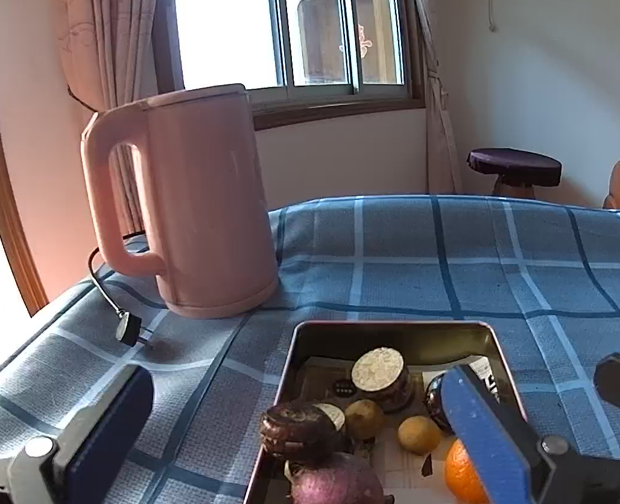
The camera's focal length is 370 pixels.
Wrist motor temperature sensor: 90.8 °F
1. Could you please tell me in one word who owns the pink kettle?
Unknown
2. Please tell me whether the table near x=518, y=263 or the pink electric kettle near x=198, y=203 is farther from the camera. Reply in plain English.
The table is further.
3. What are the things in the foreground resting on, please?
A blue checked tablecloth
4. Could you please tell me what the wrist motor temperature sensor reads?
The wrist motor temperature sensor reads 90.8 °F.
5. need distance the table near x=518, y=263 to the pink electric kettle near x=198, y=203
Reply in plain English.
Estimated: 377 mm.
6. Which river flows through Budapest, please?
The Danube
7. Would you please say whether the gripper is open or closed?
The gripper is open.
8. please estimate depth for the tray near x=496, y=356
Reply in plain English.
229 mm or so.
